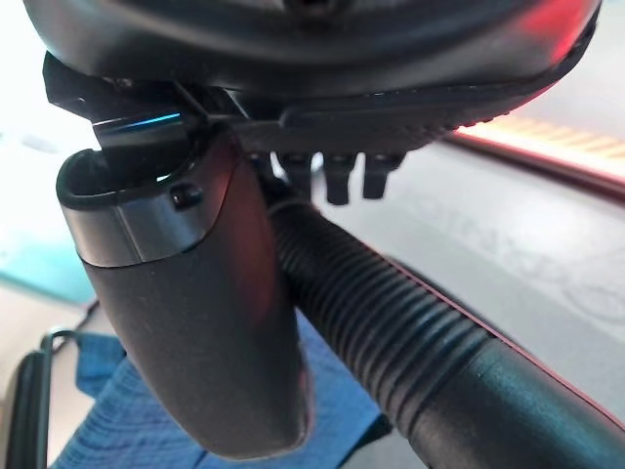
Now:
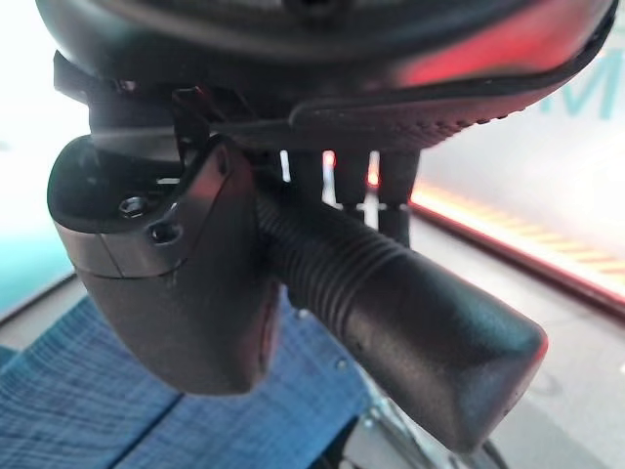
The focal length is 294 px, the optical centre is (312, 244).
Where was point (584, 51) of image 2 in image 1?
on the gripper
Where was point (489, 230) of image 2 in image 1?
[528, 141]
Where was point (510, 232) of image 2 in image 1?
[553, 140]
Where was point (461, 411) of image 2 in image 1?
out of view
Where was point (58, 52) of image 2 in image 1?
on the gripper
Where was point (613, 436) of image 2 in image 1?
out of view
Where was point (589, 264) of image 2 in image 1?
out of view
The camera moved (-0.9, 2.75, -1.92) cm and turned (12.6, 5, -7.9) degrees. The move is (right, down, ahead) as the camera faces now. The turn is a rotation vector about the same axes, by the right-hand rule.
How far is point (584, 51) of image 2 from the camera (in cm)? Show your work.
In image 1: it moves with the camera, so can't triangulate
Depth ≈ 5.4 cm
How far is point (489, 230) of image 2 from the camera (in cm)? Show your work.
In image 1: (528, 141)
Lens distortion: small
With the camera's turn undone = (528, 141) rotated by (-12.6, -5, 7.9) degrees = (490, 239)
Shift in y = 239 - 230 = 9 px, too small to triangulate
Depth ≈ 86.6 cm
